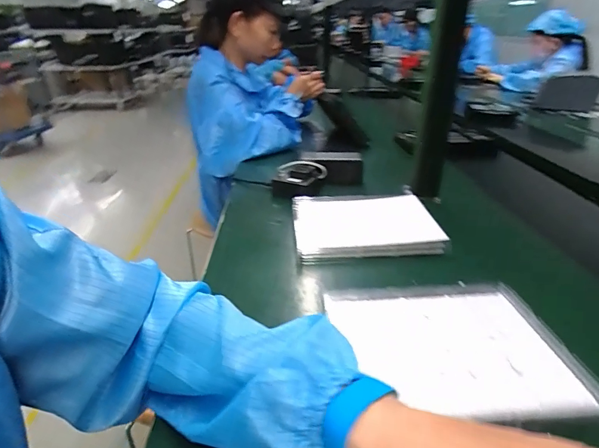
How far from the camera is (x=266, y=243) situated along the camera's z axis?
59.8 cm

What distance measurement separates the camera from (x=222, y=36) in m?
1.119

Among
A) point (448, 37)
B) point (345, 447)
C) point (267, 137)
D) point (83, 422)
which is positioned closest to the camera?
point (345, 447)

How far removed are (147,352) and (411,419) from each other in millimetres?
201

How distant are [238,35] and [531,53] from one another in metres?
2.046

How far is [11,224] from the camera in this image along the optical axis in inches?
9.09

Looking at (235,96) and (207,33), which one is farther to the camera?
(207,33)

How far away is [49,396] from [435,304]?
1.249 ft

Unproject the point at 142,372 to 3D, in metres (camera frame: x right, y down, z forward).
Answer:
(-0.124, 0.118, 0.301)

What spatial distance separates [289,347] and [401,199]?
0.466 metres

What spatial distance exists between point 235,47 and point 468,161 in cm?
70.7

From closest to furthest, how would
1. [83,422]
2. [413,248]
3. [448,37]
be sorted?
[83,422]
[413,248]
[448,37]

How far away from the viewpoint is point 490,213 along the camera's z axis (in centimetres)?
78.3

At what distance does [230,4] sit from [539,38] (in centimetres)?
188.8

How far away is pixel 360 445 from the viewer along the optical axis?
8.05 inches

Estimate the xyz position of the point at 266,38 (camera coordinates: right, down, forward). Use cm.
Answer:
(-9.0, -50.4, 103.2)

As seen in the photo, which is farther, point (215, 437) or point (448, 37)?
point (448, 37)

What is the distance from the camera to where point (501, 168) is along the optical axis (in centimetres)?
93.5

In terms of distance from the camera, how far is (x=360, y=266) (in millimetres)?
535

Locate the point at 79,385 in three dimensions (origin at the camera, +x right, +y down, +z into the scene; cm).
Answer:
(-16.1, 11.8, 27.8)

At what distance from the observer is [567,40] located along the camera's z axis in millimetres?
2029

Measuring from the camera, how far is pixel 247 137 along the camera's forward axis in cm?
92.5

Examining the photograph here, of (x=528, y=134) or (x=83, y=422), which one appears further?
(x=528, y=134)
